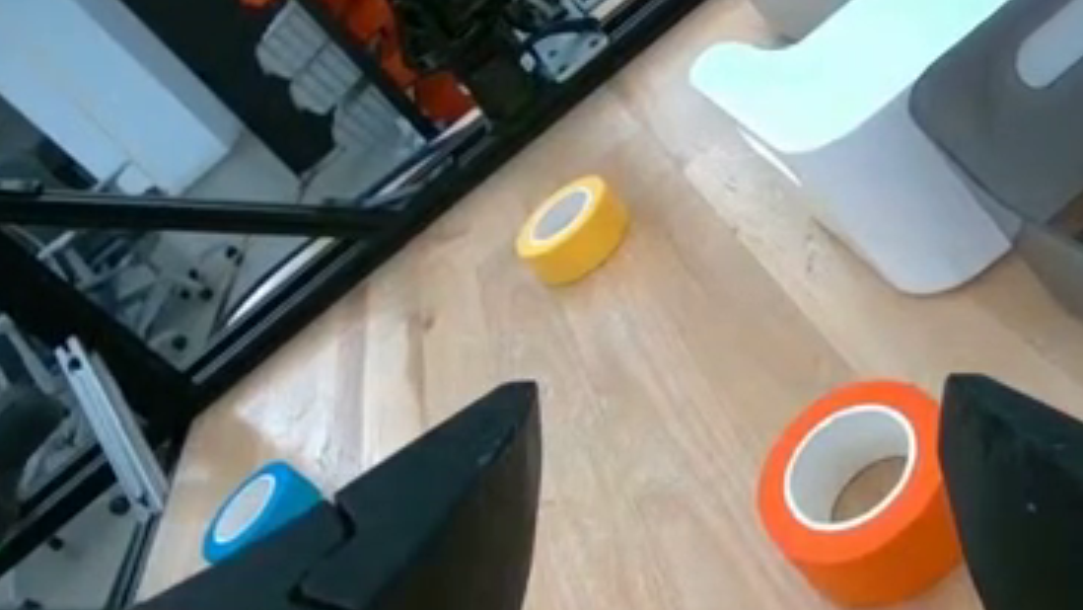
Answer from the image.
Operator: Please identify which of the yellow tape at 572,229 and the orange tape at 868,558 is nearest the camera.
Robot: orange tape
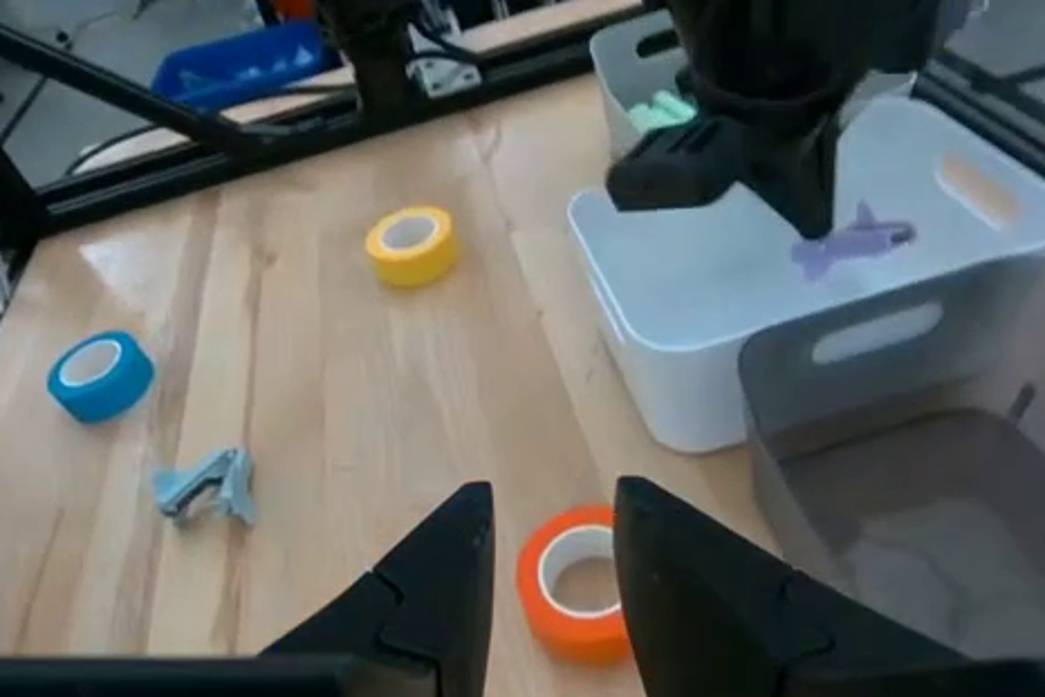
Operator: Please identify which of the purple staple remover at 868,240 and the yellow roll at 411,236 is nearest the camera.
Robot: purple staple remover
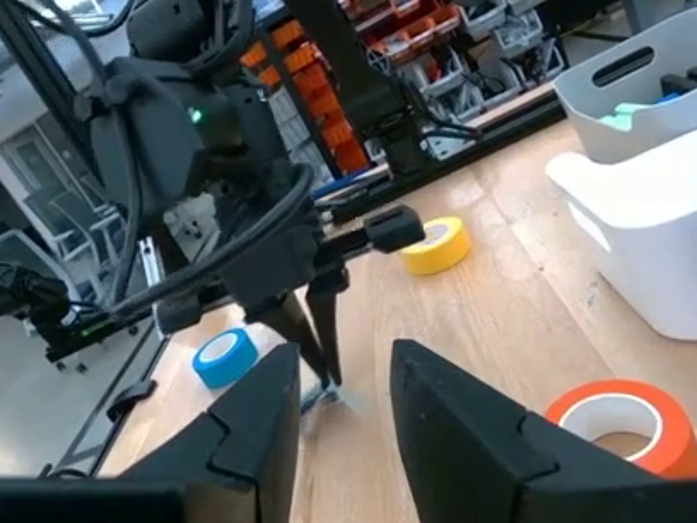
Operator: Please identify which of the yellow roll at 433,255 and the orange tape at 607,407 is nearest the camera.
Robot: orange tape
